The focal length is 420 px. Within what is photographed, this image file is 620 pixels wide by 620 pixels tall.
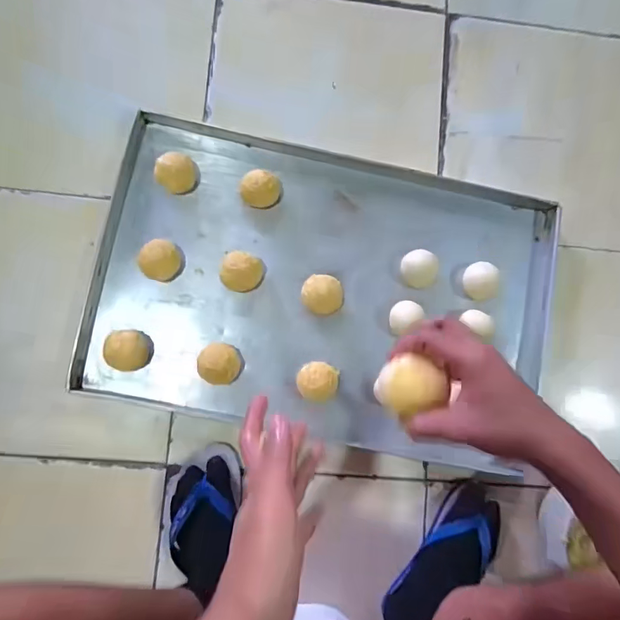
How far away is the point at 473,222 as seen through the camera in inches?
27.20

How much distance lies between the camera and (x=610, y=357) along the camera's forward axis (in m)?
0.744

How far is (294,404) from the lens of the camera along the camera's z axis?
0.662 meters

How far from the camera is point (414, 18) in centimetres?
77.2

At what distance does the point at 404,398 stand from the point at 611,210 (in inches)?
25.05

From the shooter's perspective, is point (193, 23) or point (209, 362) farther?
point (193, 23)

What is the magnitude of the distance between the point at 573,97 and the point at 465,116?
0.196 metres

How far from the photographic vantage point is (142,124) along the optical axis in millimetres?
684

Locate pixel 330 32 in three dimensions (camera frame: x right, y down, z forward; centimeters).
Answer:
(3.9, -52.4, 79.6)

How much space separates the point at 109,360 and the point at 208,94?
1.536 ft

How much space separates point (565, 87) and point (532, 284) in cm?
36.3

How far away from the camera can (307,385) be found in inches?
24.27

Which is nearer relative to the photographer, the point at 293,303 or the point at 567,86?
the point at 293,303

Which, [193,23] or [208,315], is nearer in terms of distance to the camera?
[208,315]

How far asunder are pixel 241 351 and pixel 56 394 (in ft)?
0.931

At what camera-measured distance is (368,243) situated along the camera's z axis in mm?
676

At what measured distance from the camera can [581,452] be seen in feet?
1.004

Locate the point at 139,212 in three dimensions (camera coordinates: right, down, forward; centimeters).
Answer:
(-26.9, -15.4, 66.3)

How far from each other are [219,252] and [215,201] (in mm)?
85

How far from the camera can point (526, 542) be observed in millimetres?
645

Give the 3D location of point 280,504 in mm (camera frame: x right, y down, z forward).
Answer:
(-16, 106, 229)
